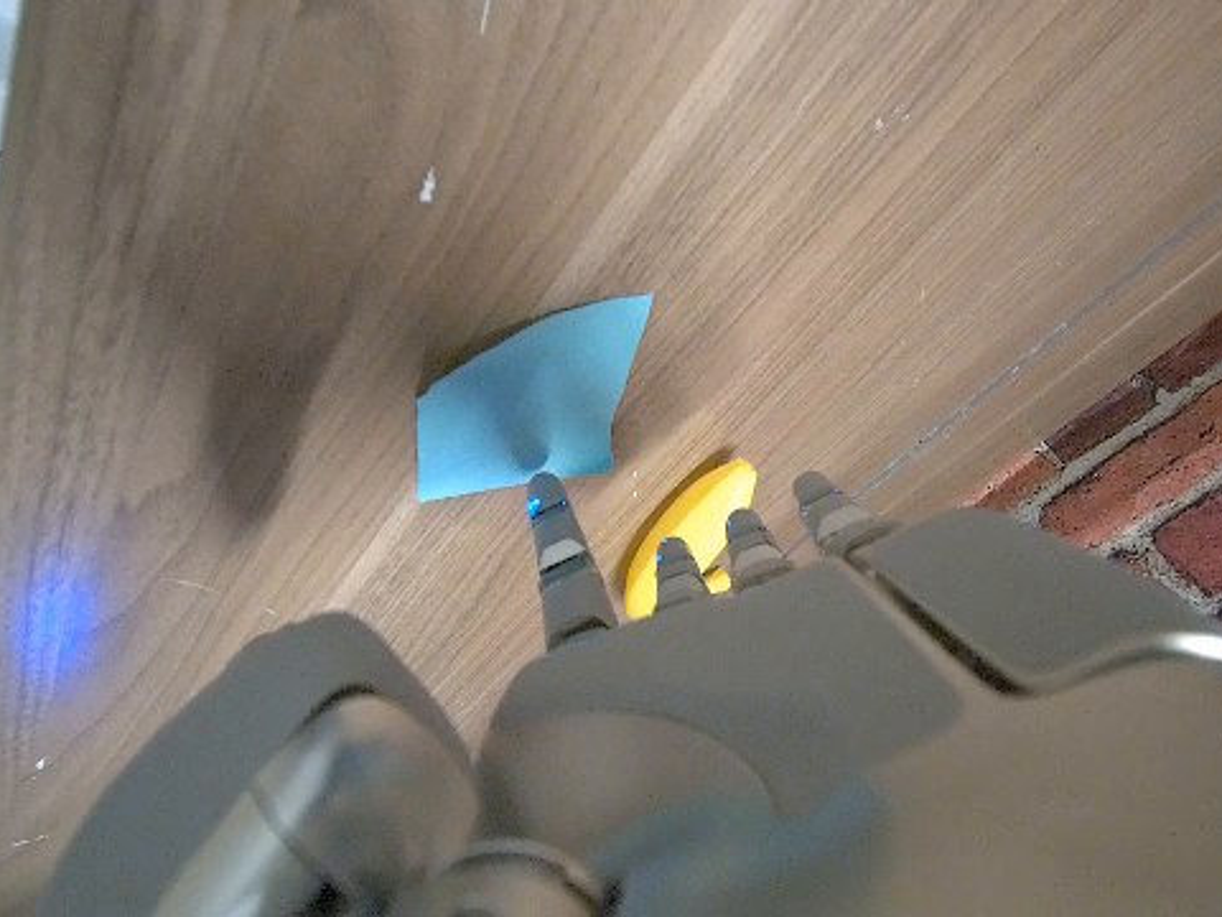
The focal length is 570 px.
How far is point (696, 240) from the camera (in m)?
0.176
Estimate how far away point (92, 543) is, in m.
0.162
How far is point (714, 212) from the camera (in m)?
0.171
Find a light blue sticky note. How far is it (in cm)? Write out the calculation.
Pixel: (518, 411)
Edge pixels: (418, 416), (624, 383)
Span in pixels = √((624 − 418)² + (416 − 383)²) = 209 px
Physical span ≈ 7.4 cm
Depth = focal length × physical span / span in pixels = 570 × 7.4 / 209 = 20.2 cm
